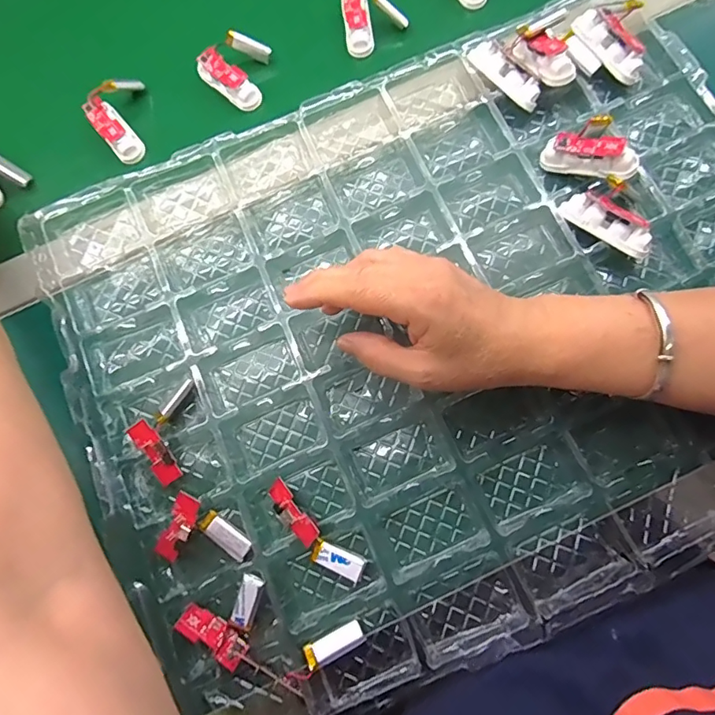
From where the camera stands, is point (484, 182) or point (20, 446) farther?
point (484, 182)

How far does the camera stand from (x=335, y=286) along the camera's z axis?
0.26m

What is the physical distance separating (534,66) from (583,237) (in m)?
0.13

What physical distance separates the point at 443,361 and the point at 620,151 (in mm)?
189

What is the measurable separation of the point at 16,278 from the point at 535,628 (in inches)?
17.04

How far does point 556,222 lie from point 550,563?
217 mm

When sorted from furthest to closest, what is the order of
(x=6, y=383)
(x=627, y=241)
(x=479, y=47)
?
(x=479, y=47), (x=627, y=241), (x=6, y=383)

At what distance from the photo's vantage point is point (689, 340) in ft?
0.80

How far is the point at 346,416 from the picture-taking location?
32.0 centimetres

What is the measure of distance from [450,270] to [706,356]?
0.14 meters

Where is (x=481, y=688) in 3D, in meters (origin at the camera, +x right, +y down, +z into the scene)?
(0.065, 0.172, 0.255)

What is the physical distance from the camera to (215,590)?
304 millimetres

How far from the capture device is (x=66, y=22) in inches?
19.82

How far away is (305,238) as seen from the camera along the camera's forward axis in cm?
35.1

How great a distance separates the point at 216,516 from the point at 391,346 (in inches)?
6.12

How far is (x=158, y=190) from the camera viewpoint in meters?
0.35

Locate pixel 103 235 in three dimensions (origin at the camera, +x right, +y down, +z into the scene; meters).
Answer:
(-0.182, -0.089, 0.352)

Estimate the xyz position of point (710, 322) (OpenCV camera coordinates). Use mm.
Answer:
(186, -19, 245)

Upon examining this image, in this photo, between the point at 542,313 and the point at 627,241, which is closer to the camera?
the point at 542,313

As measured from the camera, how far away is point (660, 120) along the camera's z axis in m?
0.34

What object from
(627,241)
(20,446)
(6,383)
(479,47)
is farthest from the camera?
(479,47)

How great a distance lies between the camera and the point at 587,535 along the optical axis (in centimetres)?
28.5
